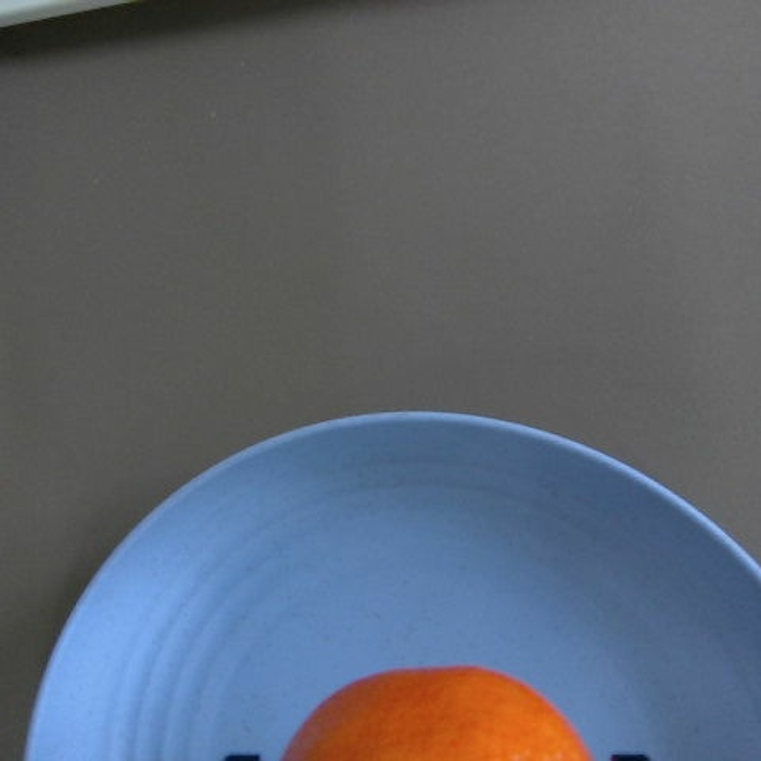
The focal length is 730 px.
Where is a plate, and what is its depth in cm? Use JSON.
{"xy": [400, 538], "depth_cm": 22.0}
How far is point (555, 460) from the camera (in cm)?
19.9
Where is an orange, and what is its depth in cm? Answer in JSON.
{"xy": [438, 717], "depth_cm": 15.8}
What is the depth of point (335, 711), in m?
0.174
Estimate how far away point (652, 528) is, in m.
0.198
